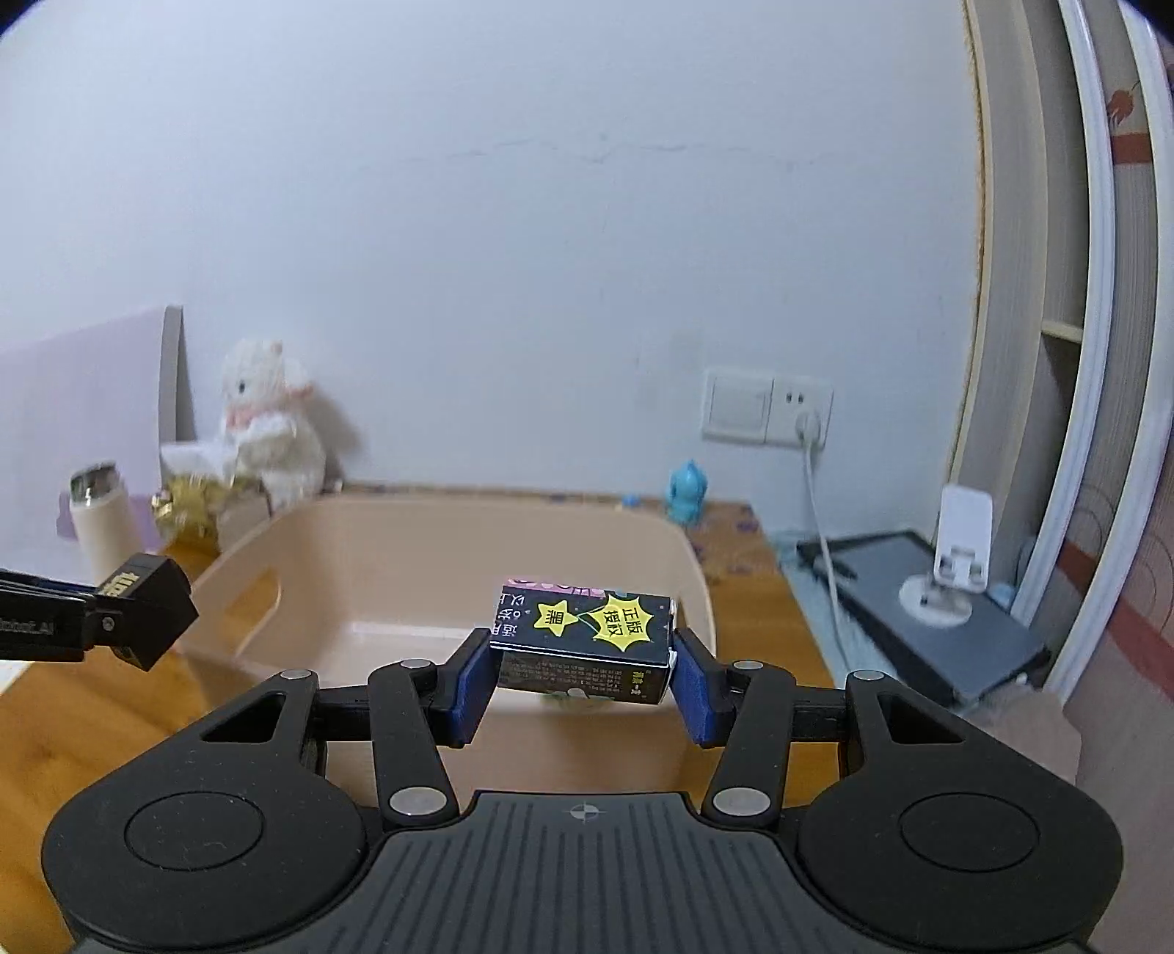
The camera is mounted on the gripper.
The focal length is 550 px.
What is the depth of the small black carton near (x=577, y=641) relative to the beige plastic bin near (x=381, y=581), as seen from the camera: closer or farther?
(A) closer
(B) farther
(A)
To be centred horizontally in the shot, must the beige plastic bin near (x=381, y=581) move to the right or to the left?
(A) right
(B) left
(A)
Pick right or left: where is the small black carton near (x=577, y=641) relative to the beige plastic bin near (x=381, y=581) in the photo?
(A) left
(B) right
(B)
